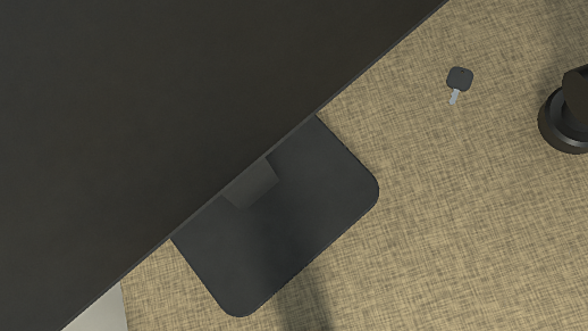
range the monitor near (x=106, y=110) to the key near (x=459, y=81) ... 0.46 metres
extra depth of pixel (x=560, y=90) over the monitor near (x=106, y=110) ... 0.30 metres
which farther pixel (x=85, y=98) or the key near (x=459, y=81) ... The key near (x=459, y=81)
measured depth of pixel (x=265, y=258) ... 0.60 metres
